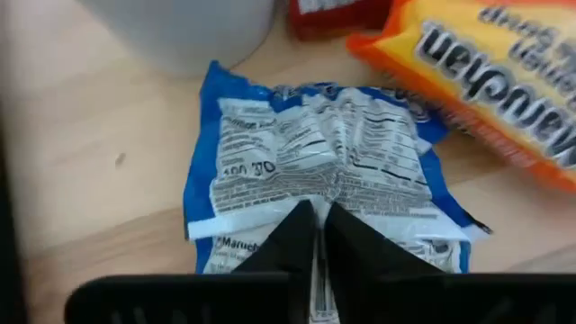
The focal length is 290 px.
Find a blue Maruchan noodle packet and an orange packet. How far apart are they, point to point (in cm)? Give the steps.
Blue Maruchan noodle packet: at (307, 144), depth ≈ 11.4 cm
Orange packet: at (487, 72), depth ≈ 11.2 cm
Offset across the image ≈ 7.5 cm
Depth offset = 11.4 - 11.2 = 0.2 cm
Straight-line distance = √(offset across the image² + depth offset²) = √(7.5² + 0.2²) = 7.5 cm
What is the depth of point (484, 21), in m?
0.11
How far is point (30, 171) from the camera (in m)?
0.15
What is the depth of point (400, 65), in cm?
12.2
